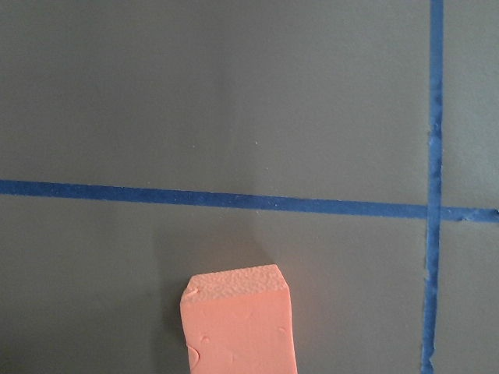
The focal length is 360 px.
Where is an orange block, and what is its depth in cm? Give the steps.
Location: (235, 311)
Opposite edges: (183, 328), (291, 318)
Apparent span = √((291 − 183)² + (328 − 318)²) = 108 px
True span ≈ 5.4 cm
Distance = focal length × true span ÷ apparent span = 360 × 5.4 ÷ 108 = 18.0 cm
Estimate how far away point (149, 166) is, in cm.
23.9
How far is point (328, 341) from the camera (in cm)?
23.8
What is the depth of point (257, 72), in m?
0.240
